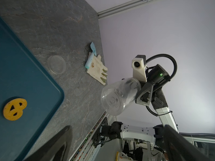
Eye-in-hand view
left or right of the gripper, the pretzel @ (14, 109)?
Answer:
Left.
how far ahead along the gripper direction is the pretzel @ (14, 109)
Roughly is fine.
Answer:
98 mm.
